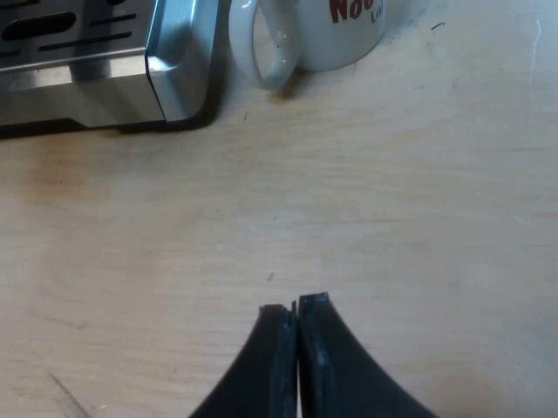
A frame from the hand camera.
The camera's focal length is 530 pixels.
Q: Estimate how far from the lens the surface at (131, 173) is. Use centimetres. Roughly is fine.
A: I'd say 36 centimetres.
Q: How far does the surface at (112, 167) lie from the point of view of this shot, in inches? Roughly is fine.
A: Roughly 14 inches.
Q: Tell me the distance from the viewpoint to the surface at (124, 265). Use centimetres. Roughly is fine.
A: Approximately 32 centimetres.
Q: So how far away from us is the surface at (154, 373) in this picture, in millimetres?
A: 288 millimetres or so.
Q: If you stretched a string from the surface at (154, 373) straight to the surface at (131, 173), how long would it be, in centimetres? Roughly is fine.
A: approx 14 centimetres
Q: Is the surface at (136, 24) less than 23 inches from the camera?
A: yep
